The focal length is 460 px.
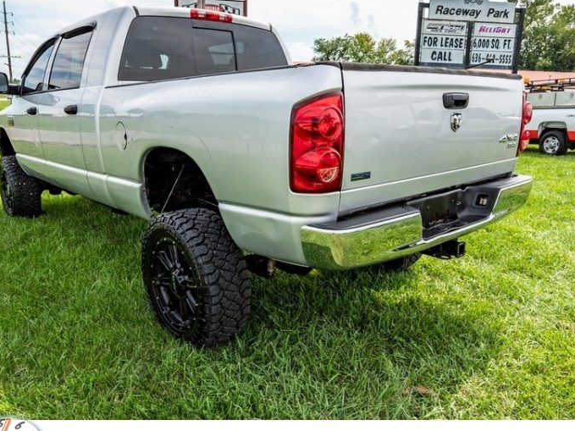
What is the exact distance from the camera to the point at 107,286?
123 inches

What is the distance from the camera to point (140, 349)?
2446 mm

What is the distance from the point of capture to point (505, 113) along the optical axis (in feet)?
9.04

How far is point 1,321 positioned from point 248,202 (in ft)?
5.80

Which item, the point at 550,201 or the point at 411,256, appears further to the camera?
the point at 550,201

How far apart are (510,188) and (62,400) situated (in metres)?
2.60

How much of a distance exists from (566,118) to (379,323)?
36.4 ft

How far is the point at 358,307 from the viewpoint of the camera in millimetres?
2924

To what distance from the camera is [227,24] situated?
3.60 m

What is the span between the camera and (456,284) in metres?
3.39

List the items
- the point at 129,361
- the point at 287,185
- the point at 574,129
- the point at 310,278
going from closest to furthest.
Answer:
the point at 287,185
the point at 129,361
the point at 310,278
the point at 574,129

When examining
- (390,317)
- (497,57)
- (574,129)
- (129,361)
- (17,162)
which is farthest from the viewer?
(497,57)

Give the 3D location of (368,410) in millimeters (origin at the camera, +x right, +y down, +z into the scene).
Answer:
(356, 865, 2137)

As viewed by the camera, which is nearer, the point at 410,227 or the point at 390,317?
the point at 410,227

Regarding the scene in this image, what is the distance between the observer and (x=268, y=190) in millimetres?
1974

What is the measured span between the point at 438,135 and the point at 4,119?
4.52 metres

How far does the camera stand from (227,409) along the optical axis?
2086mm

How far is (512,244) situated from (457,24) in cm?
1168

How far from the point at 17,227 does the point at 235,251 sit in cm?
314

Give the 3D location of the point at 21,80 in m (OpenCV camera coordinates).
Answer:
(-2.72, -1.38, 4.47)

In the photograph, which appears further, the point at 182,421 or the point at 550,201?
the point at 550,201

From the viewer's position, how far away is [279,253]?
2.08 m

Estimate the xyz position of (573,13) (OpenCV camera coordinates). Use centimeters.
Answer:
(3923, -2781, 6529)
